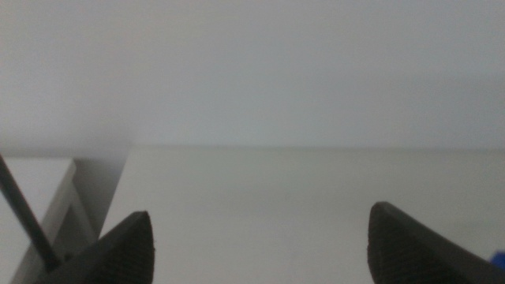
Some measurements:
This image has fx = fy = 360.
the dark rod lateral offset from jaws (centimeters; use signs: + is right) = -29.4
